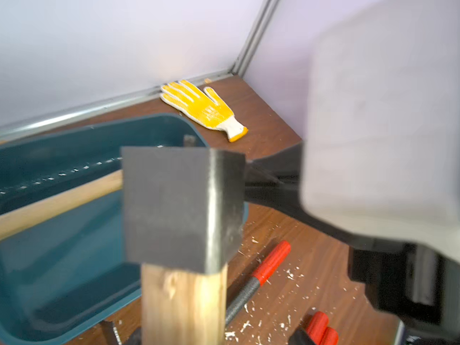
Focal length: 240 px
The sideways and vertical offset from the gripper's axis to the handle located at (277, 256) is 11.2 cm right and 20.4 cm down.
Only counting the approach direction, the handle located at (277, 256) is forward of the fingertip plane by 28.8 cm.
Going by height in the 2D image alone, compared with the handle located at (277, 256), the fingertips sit lower.
